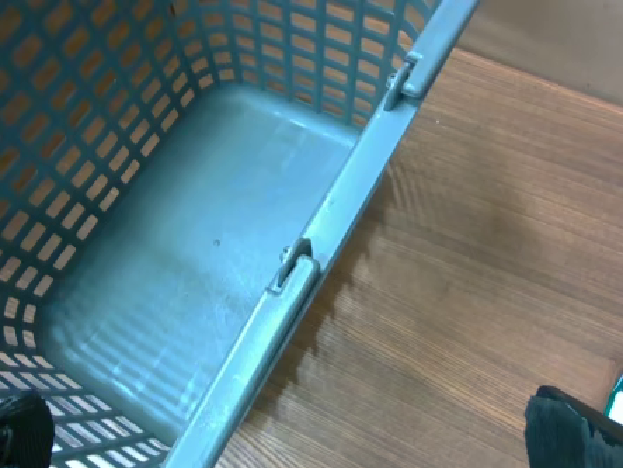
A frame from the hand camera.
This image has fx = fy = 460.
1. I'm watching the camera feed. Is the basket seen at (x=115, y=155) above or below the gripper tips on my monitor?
above
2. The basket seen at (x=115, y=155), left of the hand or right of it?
left
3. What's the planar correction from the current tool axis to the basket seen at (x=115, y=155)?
left by 0.174 meters; down by 0.038 meters
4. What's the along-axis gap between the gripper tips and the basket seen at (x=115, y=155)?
approx. 0.376 meters
